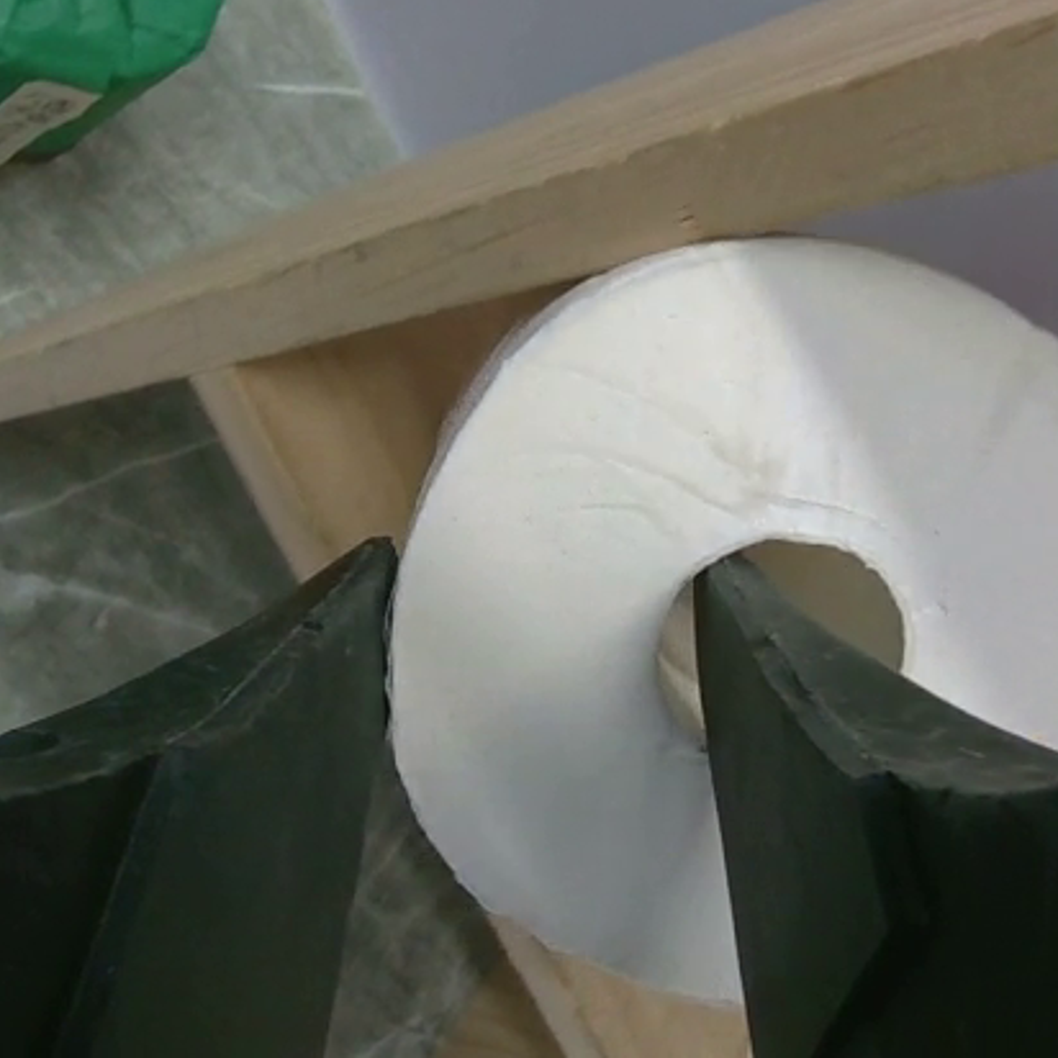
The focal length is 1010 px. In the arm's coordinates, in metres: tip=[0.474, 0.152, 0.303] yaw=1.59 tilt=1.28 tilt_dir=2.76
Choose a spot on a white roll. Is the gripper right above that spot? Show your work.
White roll: pixel (843, 414)
Where the gripper would land: (543, 561)
Gap right in the image ≈ 0.007 m
Gap up in the image ≈ 0.017 m
Image right, in the arm's axes = (cos(yaw), sin(yaw)) = (cos(1.59), sin(1.59)) = (-0.019, 1.000)
Image up, in the arm's axes = (-sin(yaw), cos(yaw)) = (-1.000, -0.019)
Move = gap right × image right + gap up × image up = 0.007 × (-0.019, 1.000) + 0.017 × (-1.000, -0.019) = (-0.017, 0.007) m
New position = tip + move = (0.474, 0.152) + (-0.017, 0.007) = (0.457, 0.159) m
Length of the move = √((-0.017)² + 0.007²) = 0.018 m
Lined up (within 0.02 m)? 0.018 < 0.02, so yes
